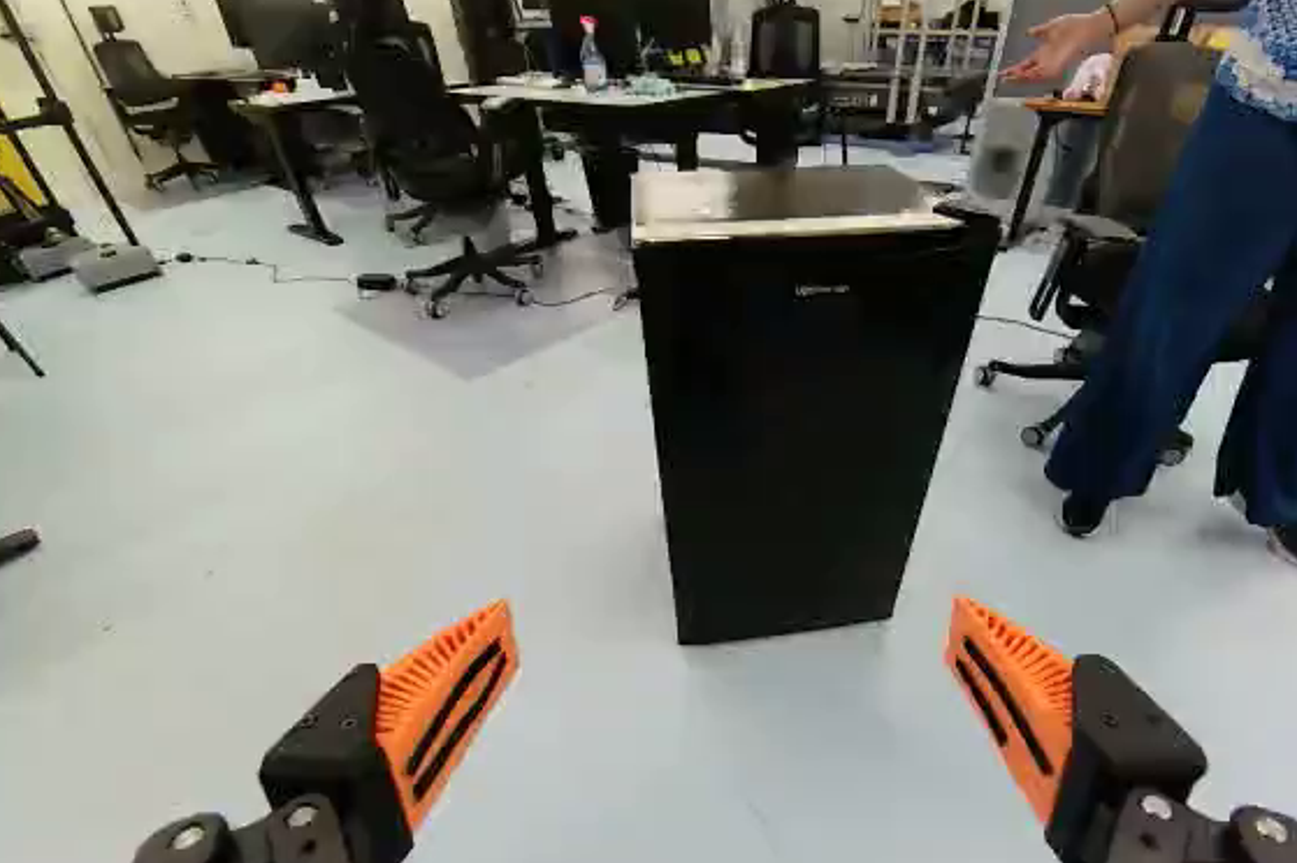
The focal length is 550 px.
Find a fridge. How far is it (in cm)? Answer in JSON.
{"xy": [815, 434], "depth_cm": 84.0}
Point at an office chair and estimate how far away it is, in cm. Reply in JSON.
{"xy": [1128, 191], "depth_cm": 146.5}
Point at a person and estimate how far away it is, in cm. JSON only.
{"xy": [1267, 260], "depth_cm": 94.8}
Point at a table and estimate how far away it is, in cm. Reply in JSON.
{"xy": [769, 86], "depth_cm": 220.8}
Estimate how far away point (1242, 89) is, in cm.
86.4
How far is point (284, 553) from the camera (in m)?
1.361
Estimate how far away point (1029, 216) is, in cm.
318.7
